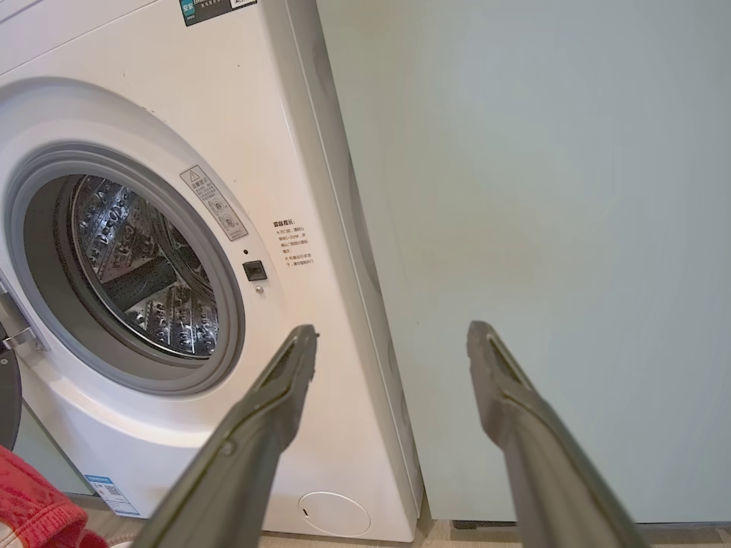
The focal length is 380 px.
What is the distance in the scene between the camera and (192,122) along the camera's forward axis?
34.1 centimetres

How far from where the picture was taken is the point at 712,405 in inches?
13.96

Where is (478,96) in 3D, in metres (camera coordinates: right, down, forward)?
(0.089, -0.140, 0.287)

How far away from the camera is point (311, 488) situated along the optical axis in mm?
537

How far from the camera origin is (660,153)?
276 mm

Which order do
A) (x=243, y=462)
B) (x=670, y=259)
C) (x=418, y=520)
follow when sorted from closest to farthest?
(x=243, y=462)
(x=670, y=259)
(x=418, y=520)

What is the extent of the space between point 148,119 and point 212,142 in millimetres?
77

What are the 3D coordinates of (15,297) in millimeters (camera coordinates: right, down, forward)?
(-489, 33, 531)

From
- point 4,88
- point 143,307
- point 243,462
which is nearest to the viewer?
point 243,462

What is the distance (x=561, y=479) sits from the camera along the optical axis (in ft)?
0.20

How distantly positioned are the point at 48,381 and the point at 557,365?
2.356ft

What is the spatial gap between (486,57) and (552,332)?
0.837 feet

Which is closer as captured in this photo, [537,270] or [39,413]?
[537,270]

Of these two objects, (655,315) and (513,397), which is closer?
(513,397)

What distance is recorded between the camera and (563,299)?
1.119ft

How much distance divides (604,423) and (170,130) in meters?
0.54

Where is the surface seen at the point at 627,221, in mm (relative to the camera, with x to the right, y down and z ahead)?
(224, -44, 302)

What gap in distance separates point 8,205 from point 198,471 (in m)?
0.58

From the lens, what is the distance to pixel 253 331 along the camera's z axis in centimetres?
45.6

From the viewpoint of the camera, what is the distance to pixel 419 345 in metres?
0.40

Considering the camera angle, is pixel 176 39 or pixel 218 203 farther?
pixel 218 203

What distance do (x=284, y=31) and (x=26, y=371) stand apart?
635mm

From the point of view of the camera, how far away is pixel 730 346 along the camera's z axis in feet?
1.07
